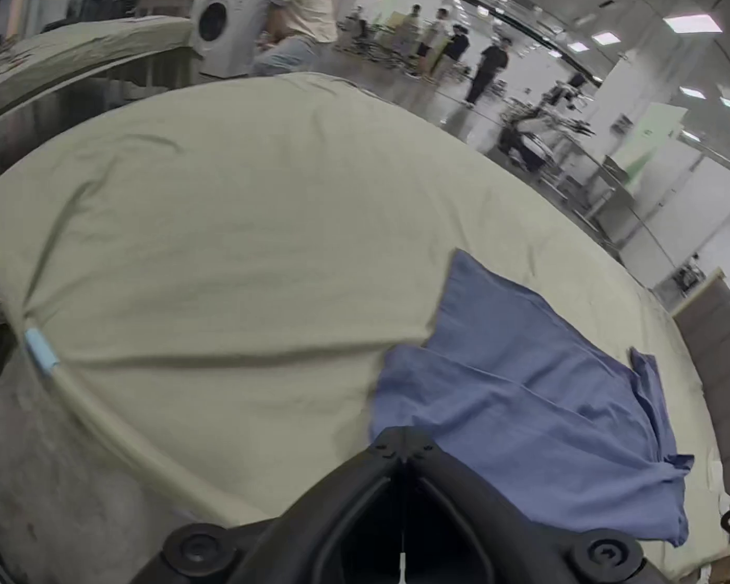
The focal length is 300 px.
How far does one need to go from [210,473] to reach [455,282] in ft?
1.143

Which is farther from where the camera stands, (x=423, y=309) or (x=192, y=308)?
(x=423, y=309)

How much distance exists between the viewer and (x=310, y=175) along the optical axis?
1.419ft

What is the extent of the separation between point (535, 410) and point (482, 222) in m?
0.387

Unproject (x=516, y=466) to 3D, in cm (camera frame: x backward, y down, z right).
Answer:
(-22.6, 16.9, 14.2)

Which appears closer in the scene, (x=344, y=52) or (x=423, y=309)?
(x=423, y=309)

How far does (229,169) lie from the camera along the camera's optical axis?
373 millimetres

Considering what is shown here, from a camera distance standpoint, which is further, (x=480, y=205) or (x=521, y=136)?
(x=521, y=136)

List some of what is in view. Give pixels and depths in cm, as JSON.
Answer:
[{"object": "sheet", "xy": [210, 248], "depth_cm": 27.8}, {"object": "shirt", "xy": [530, 411], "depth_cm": 27.1}]

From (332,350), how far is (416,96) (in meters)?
4.748

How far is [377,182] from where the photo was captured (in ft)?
1.597

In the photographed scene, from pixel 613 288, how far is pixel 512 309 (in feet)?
1.997

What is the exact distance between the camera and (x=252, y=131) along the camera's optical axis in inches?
18.48

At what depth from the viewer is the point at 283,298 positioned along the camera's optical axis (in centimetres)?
27.3

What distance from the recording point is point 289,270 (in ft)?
0.977

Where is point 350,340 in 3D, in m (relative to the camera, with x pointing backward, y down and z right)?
(-0.269, 0.044, -0.013)

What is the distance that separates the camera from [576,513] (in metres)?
0.197

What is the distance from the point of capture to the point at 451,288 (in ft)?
1.221
